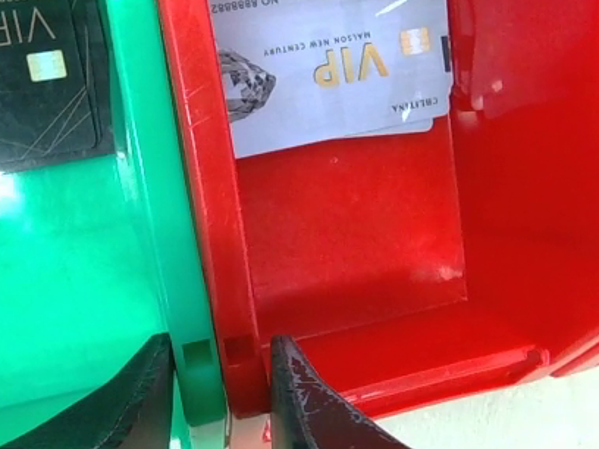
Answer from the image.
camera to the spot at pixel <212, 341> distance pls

0.131 metres from the camera.

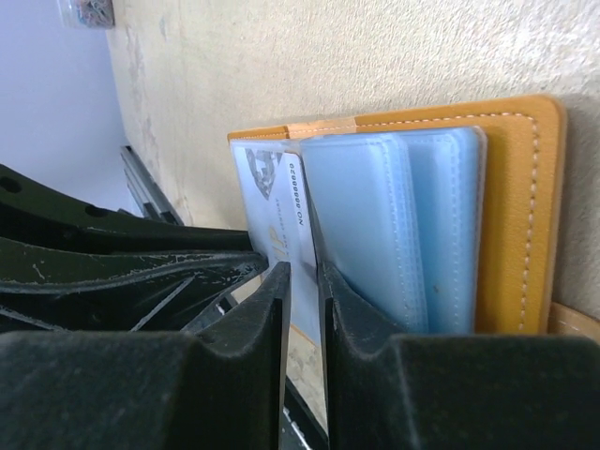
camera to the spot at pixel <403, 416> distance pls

0.030 metres from the camera.

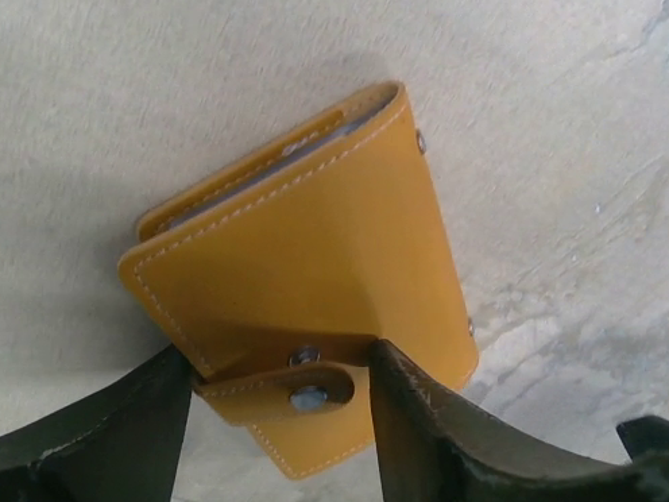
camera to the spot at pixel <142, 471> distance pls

0.096 metres from the camera.

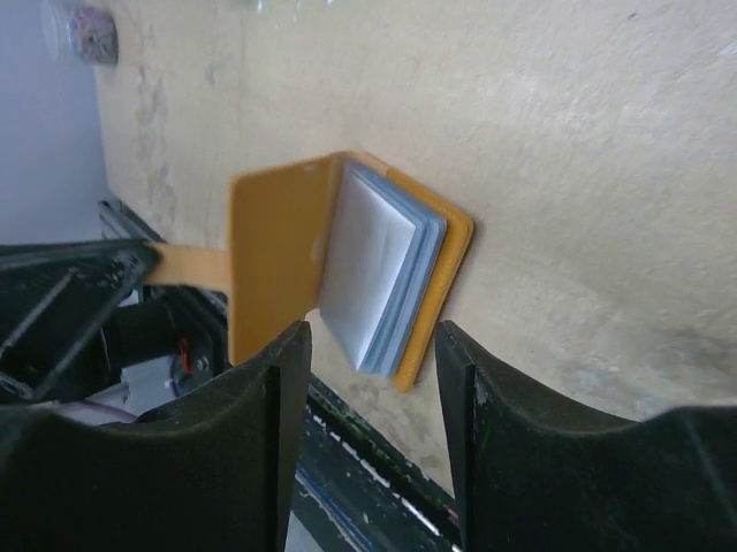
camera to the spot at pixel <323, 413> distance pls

0.319 metres from the camera.

